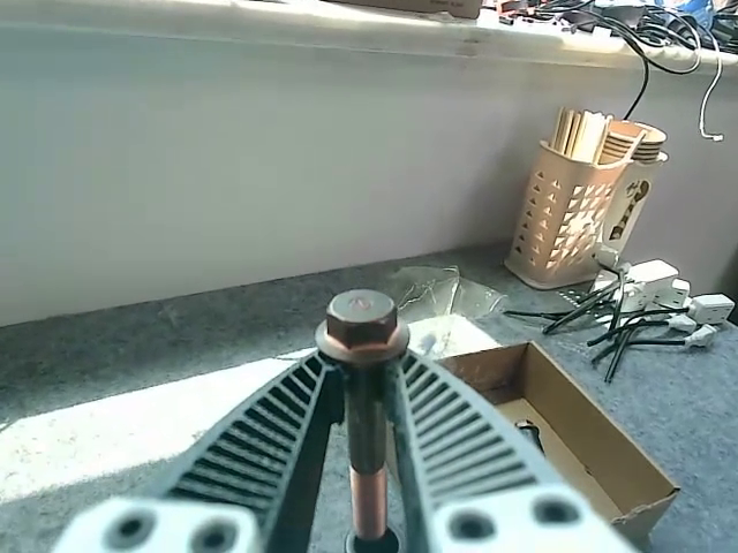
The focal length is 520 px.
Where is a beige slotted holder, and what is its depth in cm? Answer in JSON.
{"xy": [567, 192], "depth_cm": 56.0}
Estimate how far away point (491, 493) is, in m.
0.082
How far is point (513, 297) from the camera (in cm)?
59.8
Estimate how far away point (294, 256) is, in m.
0.562
